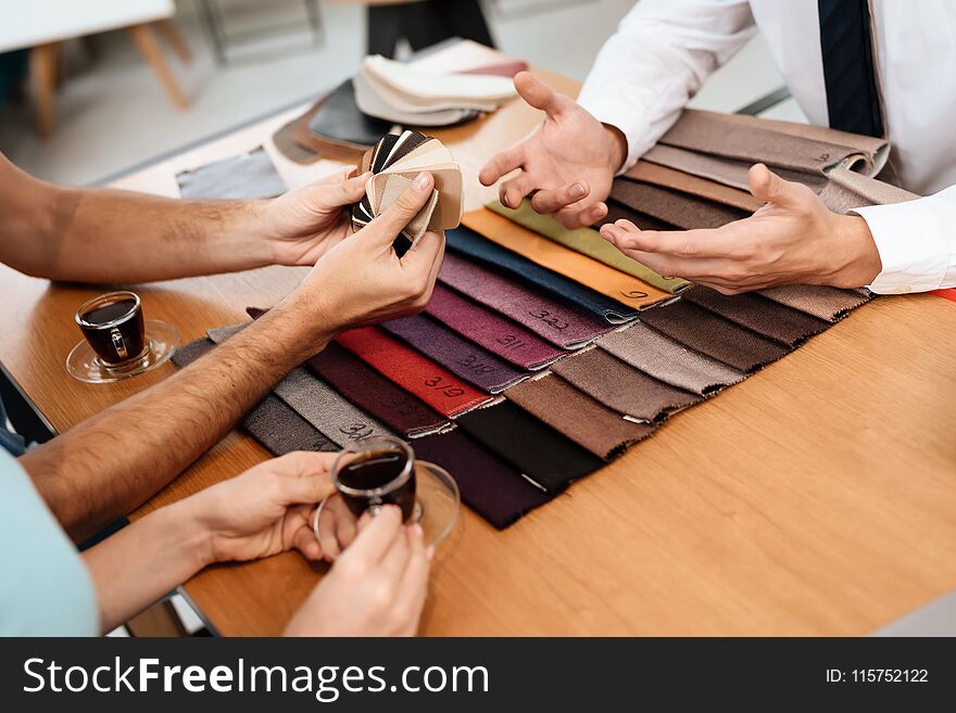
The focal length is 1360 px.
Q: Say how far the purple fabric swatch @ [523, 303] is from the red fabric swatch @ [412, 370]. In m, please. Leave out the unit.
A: 0.119
